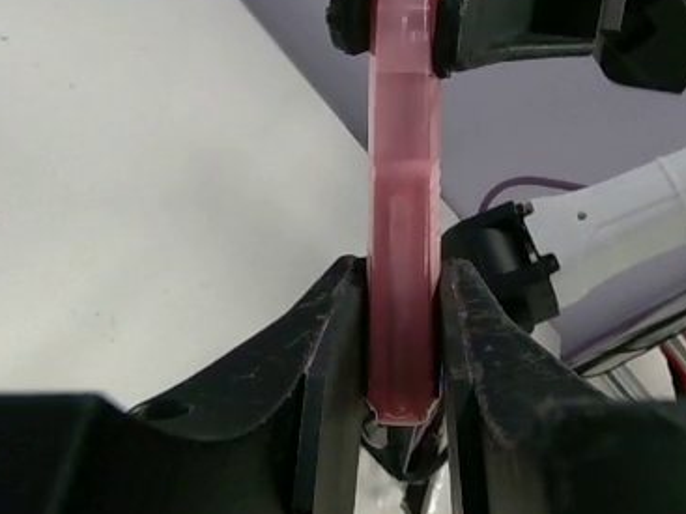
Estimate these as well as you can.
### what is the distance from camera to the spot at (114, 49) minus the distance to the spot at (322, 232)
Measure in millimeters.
-82 millimetres

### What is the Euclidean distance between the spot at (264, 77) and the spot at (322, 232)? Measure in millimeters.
165 millimetres

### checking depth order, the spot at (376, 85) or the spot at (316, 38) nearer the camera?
the spot at (376, 85)

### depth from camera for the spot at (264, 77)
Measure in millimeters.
662 millimetres

